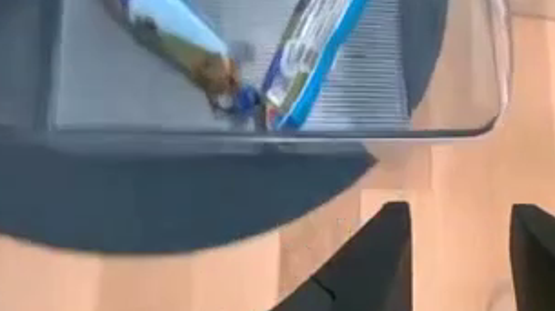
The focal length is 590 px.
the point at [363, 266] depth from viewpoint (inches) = 3.1
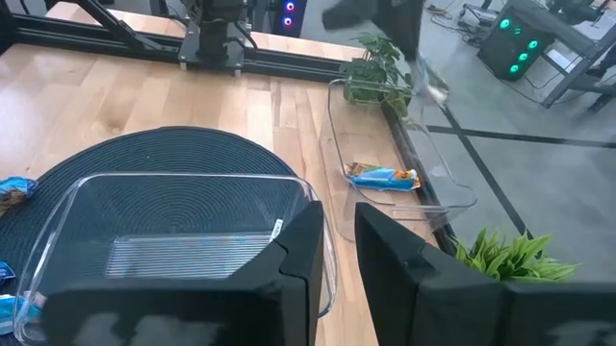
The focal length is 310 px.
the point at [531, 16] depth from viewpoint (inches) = 108.0
